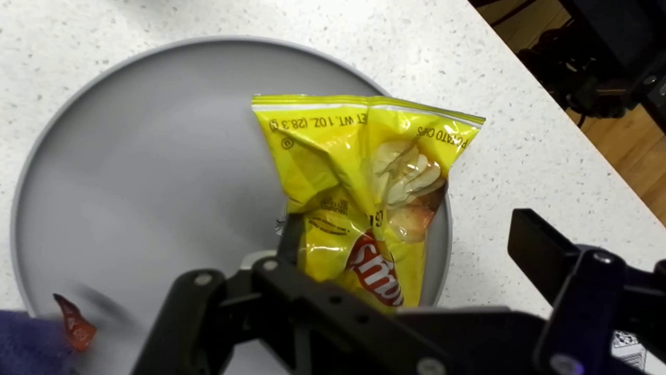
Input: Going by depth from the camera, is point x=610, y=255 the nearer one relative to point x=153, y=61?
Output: Yes.
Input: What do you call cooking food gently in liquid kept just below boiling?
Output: Simmering
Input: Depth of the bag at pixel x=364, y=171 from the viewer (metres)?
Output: 0.203 metres.
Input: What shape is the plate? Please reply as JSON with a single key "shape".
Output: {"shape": "round"}
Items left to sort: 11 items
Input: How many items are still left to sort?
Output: There are 11 items left to sort.
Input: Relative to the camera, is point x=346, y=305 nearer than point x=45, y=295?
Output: Yes.
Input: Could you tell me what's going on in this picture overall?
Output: A yellow bag of potato chips is over a gray plate on a speckled white countertop, with black gripper parts reaching in from the bottom of the view. A bit of something blue and a small red-orange piece show near the lower left. A wooden floor and some dark equipment are visible in the upper right corner.
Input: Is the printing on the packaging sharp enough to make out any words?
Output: Yes, some of the larger printing is readable, though the fine print is blurry.
